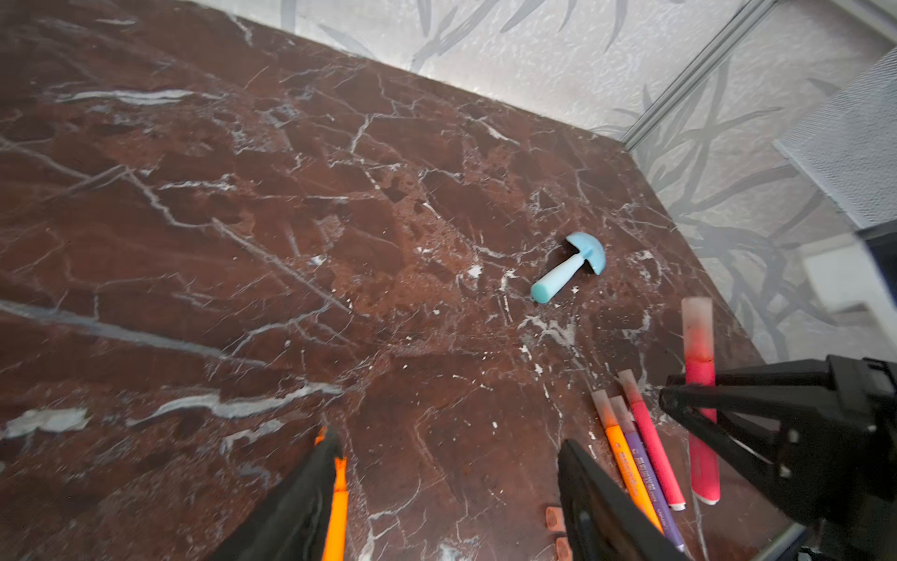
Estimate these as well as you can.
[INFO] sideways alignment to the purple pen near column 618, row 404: Right by 19.6 cm.
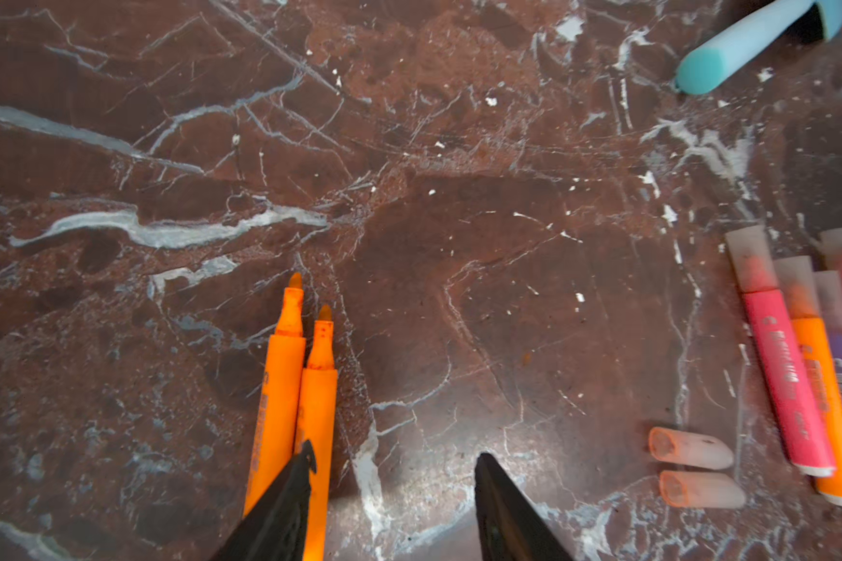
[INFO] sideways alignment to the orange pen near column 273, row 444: Left by 4.6 cm.
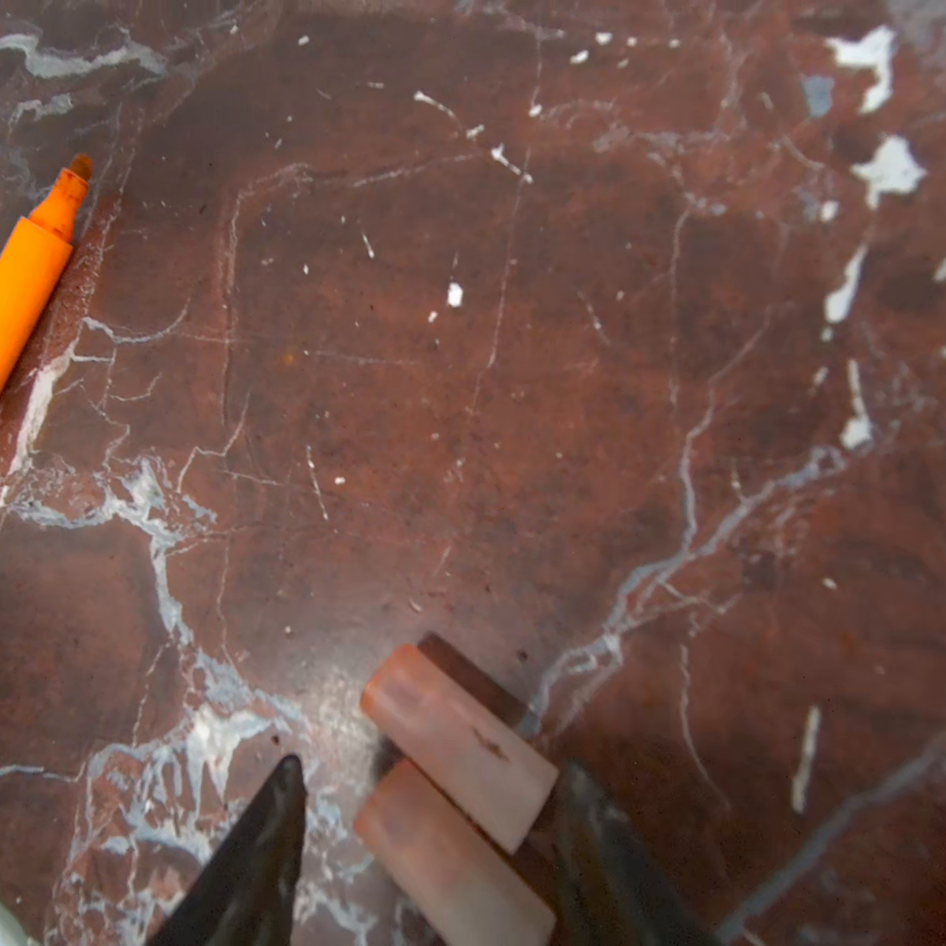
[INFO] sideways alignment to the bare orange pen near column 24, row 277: Left by 12.5 cm.
